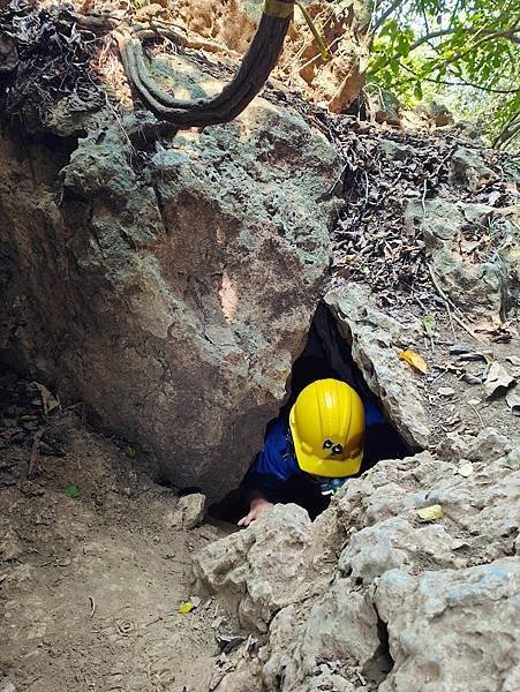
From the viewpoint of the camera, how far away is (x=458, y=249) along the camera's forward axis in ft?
12.6

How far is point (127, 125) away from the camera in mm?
3152

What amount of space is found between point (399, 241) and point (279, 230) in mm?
975

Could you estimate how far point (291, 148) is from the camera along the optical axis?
3824 millimetres

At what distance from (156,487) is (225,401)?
659mm

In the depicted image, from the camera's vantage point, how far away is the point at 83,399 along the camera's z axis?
131 inches

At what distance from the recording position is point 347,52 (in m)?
4.62

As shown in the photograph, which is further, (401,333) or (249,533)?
(401,333)

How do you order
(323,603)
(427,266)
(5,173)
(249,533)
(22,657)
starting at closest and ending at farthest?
1. (323,603)
2. (22,657)
3. (249,533)
4. (5,173)
5. (427,266)

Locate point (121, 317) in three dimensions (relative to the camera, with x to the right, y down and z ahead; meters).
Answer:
(-0.79, -0.16, 3.11)

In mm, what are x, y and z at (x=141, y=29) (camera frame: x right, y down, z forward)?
(-796, -2120, 3670)

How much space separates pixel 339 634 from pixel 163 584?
128cm

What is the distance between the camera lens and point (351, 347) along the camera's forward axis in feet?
12.3

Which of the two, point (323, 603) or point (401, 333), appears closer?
point (323, 603)

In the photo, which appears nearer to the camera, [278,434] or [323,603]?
[323,603]

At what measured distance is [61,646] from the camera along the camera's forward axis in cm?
215

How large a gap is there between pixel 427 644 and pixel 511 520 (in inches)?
20.2

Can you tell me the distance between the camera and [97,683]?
6.59 ft

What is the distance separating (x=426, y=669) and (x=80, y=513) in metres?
2.09

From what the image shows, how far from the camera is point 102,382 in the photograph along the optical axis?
328 cm

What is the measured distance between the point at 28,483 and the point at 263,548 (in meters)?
1.39

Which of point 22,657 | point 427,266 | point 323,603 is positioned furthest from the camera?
point 427,266

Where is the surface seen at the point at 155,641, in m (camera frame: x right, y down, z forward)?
(-0.42, 1.19, 2.20)
